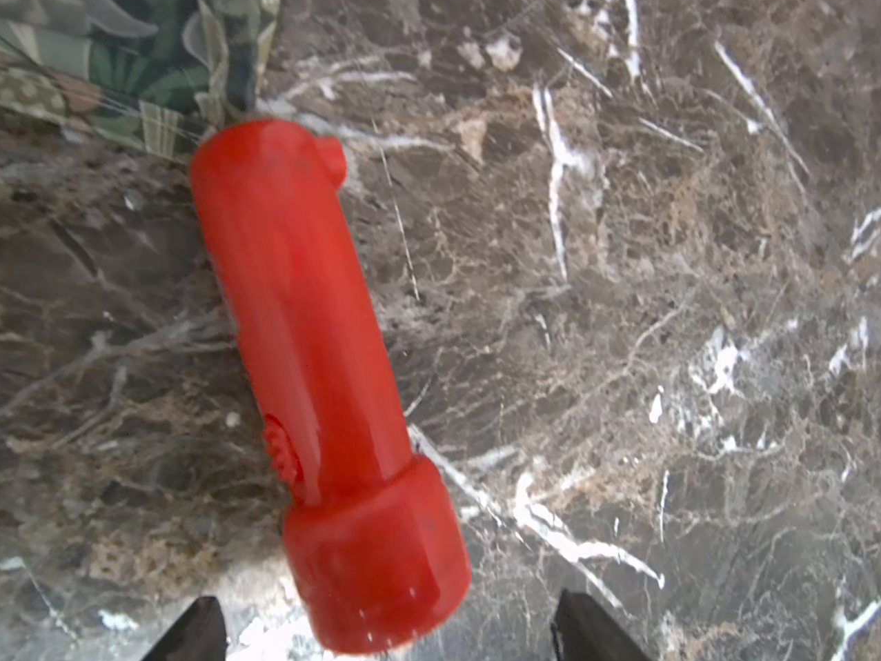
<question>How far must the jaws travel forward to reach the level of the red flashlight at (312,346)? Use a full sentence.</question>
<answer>The fingertips would draw even with the red flashlight at (312,346) after a forward move of 3.8 centimetres.</answer>
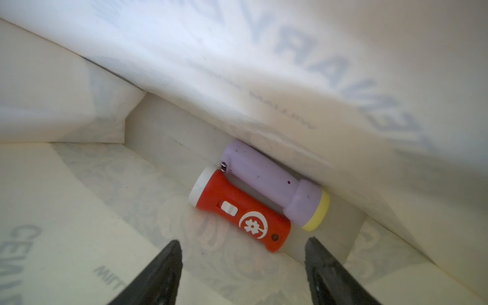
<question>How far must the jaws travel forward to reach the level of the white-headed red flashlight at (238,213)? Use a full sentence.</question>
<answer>The fingertips would draw even with the white-headed red flashlight at (238,213) after a forward move of 7.5 centimetres.</answer>
